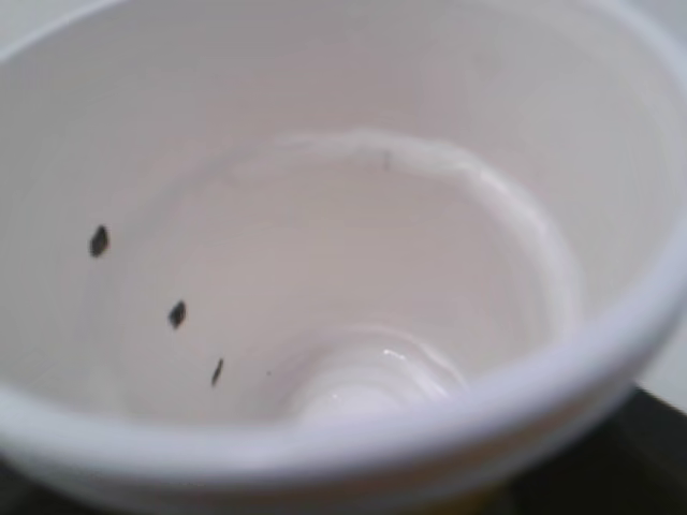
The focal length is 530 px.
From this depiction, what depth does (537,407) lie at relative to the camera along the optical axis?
3.68 inches

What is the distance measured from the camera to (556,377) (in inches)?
3.58

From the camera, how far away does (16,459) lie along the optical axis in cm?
6.5

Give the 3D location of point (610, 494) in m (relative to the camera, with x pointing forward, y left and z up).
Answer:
(0.071, -0.035, -0.034)

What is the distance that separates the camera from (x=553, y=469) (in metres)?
0.088

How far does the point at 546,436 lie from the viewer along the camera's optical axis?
90mm

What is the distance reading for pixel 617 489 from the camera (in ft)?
0.228

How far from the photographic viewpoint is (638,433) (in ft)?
0.236

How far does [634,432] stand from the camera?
0.073 m

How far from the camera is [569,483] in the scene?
0.271 feet
